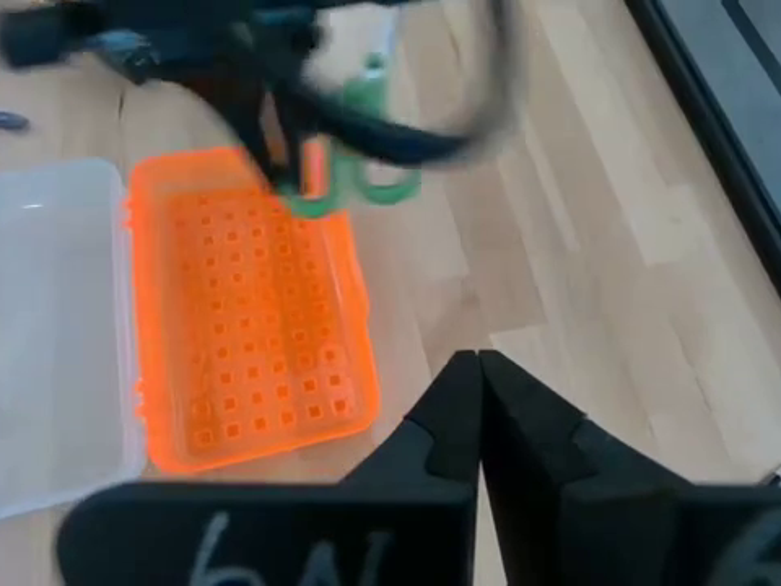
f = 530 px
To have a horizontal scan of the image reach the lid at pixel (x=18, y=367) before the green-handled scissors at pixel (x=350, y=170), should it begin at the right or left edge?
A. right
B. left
B
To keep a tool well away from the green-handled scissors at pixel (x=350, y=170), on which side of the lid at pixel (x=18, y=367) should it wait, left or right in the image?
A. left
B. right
A
